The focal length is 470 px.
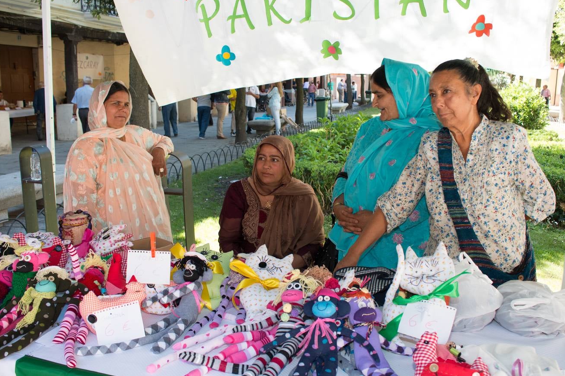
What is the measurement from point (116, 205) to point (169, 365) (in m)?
1.57

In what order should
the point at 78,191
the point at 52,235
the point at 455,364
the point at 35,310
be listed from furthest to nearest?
1. the point at 78,191
2. the point at 52,235
3. the point at 35,310
4. the point at 455,364

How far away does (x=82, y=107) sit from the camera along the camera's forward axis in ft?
35.8

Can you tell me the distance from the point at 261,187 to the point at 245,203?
144 mm

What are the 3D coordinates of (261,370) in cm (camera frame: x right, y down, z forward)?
(-6, 56, 146)

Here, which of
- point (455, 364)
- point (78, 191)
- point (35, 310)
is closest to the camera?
point (455, 364)

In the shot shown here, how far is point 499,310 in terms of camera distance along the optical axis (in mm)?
1704

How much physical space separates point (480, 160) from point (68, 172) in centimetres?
221

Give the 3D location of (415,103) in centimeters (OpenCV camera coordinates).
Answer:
(66, -42, 235)

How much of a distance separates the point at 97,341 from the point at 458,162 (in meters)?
1.53

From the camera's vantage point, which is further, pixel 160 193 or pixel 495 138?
pixel 160 193

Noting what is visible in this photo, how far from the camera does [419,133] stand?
2342 mm

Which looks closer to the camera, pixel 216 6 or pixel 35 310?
pixel 35 310

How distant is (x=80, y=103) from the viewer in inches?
432

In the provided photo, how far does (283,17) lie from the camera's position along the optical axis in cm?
244

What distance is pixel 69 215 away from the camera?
2.31 m

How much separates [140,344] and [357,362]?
29.1 inches

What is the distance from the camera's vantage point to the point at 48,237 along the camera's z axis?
220 centimetres

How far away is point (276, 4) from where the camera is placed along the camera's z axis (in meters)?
2.43

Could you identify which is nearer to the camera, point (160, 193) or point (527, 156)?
point (527, 156)

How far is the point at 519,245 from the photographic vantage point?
6.22ft

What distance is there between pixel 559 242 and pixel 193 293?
481cm

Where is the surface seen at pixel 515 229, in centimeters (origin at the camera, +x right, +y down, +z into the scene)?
(92, 17, 187)
